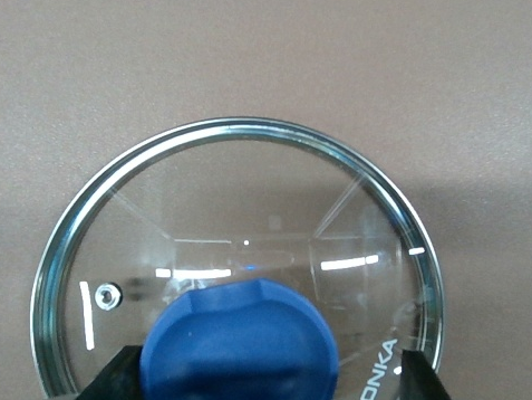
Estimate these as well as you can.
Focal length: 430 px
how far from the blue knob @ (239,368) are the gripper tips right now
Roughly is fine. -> 4 cm.
